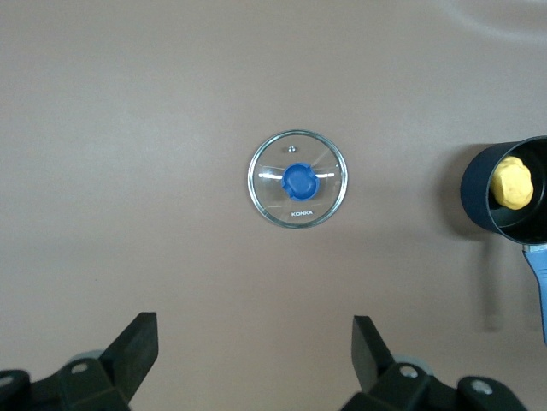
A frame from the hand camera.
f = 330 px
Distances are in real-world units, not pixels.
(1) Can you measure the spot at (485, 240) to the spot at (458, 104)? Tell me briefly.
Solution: 0.250 meters
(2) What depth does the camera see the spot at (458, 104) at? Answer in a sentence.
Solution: Its depth is about 0.573 meters.
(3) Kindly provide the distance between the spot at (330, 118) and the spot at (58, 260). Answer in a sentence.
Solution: I get 0.549 meters.
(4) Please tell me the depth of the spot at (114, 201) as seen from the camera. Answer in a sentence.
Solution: I'd say 0.584 meters.
